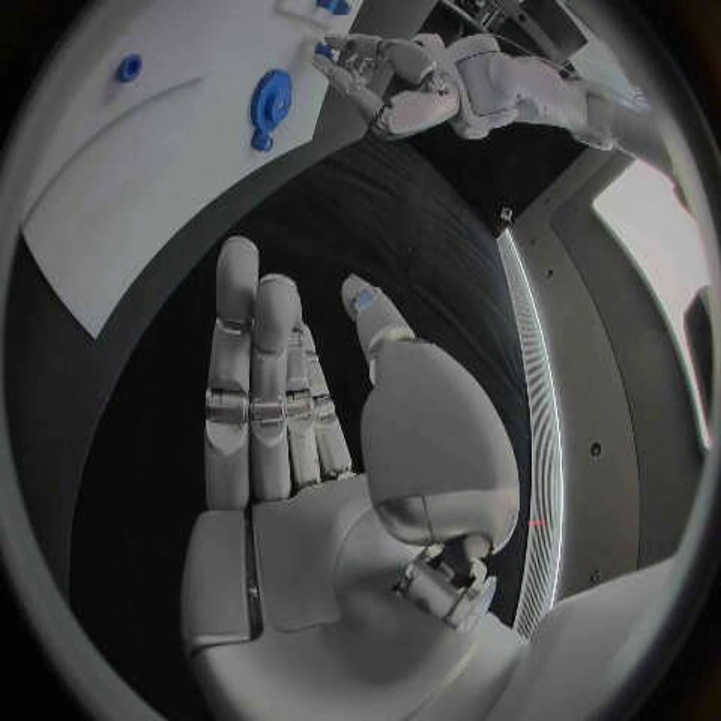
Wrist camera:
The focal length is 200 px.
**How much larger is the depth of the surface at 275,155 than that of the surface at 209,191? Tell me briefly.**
About 7.0 cm further away.

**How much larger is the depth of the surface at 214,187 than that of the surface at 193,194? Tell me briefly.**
About 2.2 cm further away.

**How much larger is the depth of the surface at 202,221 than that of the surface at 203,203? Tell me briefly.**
About 2.6 cm further away.

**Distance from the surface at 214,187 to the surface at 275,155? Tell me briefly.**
Roughly 11.8 cm.

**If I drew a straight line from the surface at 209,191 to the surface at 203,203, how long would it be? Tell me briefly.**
Looks like 1.2 cm.

